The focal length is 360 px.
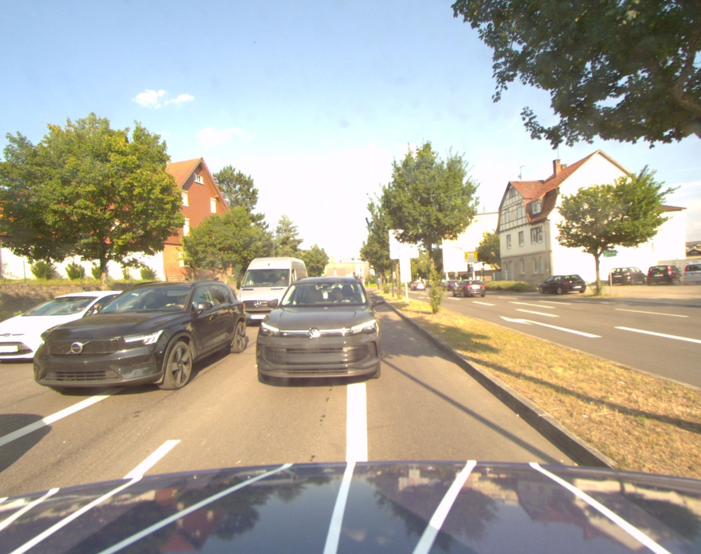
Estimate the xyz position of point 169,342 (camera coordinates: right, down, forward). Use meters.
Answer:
(-2.60, 0.95, 5.10)

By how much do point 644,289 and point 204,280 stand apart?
3754 cm

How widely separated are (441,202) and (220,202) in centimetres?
3414

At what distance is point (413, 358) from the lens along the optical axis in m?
7.32

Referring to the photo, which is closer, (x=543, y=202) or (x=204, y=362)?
(x=204, y=362)

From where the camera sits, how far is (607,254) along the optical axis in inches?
837

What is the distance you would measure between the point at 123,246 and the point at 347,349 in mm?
14567

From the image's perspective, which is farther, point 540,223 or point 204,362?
point 540,223

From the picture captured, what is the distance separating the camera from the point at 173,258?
33133 millimetres

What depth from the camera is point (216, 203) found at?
39388 mm

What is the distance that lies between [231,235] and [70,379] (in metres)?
20.6

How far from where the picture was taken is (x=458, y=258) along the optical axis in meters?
74.7

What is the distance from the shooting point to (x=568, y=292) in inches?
1001

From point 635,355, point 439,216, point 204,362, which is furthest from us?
point 439,216

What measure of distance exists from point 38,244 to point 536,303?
23.0 metres

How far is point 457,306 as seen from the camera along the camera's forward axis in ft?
64.0

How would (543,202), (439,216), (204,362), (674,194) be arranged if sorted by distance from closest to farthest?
(204,362), (439,216), (674,194), (543,202)

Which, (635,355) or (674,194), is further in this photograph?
(674,194)

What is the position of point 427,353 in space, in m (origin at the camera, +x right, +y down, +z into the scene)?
(1.68, 1.70, 7.78)

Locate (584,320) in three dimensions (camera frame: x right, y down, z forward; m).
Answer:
(8.07, 1.52, 12.20)

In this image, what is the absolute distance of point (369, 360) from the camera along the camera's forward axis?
4819 mm

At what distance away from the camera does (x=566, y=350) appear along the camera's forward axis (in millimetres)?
7523

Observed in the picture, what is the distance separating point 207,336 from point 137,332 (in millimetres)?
1406
